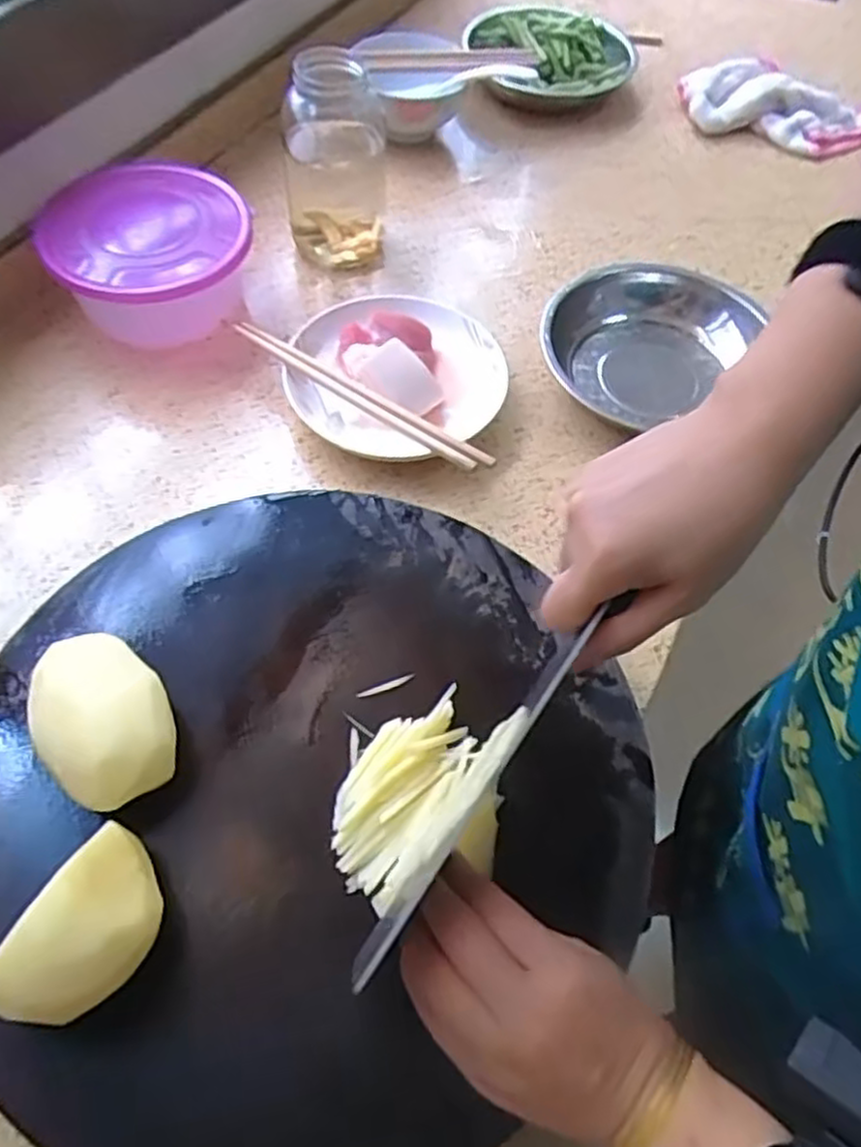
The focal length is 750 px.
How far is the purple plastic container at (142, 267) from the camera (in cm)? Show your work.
Endpoints: (32, 239), (252, 239)
Actual span ≈ 18.0 cm
Span in the image = 252 − 32 = 220 px
Distance from the camera = focal length × actual span / span in the image = 750 × 18.0 / 220 = 61.4 cm
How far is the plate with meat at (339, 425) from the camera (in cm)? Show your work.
Endpoints: (281, 379), (510, 379)
Actual span ≈ 18.3 cm
Span in the image = 510 − 281 = 229 px
Distance from the camera = focal length × actual span / span in the image = 750 × 18.3 / 229 = 59.9 cm
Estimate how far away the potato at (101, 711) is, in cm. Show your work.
Endpoints: (101, 633), (101, 812)
Actual span ≈ 9.2 cm
Span in the image = 812 − 633 = 179 px
Distance from the camera = focal length × actual span / span in the image = 750 × 9.2 / 179 = 38.5 cm
